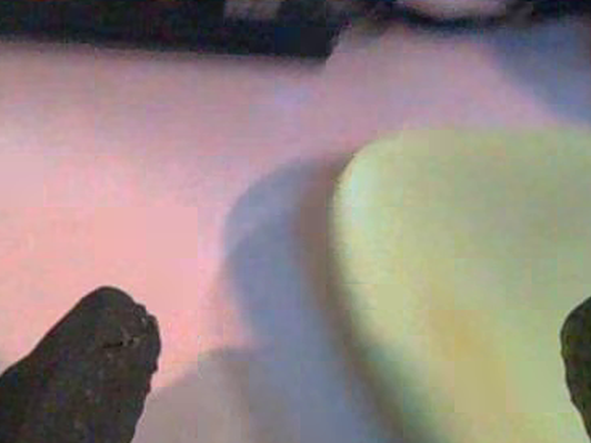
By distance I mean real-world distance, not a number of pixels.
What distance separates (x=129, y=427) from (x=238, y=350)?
0.070 metres

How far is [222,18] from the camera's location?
29.4 centimetres

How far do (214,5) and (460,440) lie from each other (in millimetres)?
227

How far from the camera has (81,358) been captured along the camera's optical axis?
0.076 m

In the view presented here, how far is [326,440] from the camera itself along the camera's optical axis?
0.135m

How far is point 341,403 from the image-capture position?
0.143m

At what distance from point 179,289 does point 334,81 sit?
158 mm

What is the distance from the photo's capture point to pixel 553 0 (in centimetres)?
42.0

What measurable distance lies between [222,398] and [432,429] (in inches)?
1.85

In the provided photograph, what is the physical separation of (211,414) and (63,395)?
7.4 cm

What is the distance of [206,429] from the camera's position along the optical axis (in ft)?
0.446

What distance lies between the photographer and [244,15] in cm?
29.5

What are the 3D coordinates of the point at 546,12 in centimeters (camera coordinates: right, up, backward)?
(15.4, 12.7, -40.5)

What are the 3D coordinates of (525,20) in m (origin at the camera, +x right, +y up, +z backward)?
(0.136, 0.118, -0.390)

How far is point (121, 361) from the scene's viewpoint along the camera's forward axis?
3.30 inches

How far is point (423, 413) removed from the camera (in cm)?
12.9

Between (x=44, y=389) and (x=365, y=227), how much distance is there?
12.1cm

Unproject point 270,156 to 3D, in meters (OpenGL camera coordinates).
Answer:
(-0.008, 0.023, -0.234)
